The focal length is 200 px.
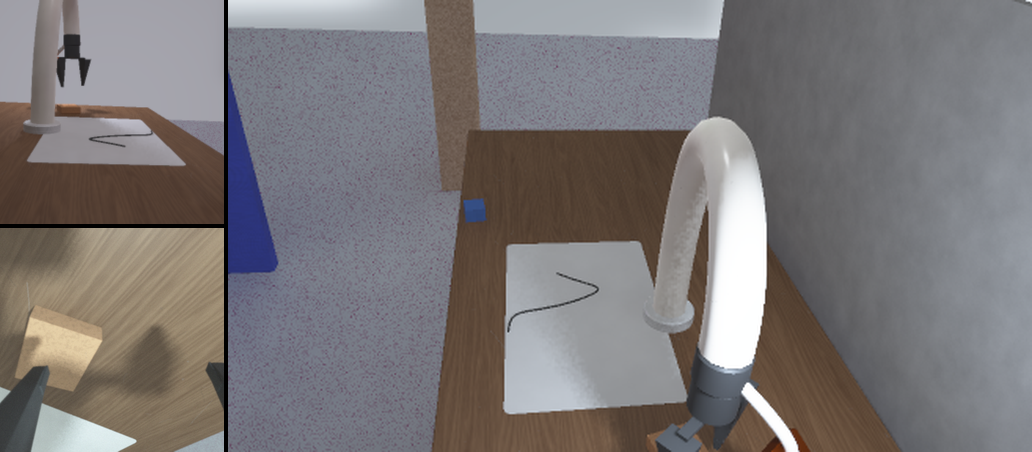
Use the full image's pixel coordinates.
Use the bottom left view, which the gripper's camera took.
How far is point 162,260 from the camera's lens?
0.520 ft

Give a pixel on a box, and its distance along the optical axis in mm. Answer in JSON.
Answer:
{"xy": [58, 347], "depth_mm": 179}

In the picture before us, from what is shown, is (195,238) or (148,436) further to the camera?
(148,436)

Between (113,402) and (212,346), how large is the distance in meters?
0.148

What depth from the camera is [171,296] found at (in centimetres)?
18.0

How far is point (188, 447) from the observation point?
7.099ft

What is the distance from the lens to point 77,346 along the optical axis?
180 millimetres

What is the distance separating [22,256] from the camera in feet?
0.484

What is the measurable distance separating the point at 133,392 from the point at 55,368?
120 millimetres

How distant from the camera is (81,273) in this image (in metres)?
0.160

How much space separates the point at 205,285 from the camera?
175 millimetres

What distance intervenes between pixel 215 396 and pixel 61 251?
273 mm

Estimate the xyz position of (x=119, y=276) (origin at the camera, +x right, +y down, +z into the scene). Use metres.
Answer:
(0.006, -0.053, 0.164)

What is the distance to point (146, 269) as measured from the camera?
0.532ft

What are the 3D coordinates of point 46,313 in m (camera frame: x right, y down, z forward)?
(-0.058, -0.023, 0.171)

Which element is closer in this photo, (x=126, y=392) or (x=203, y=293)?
(x=203, y=293)

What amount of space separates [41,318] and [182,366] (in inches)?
6.76

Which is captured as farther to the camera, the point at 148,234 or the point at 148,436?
the point at 148,436
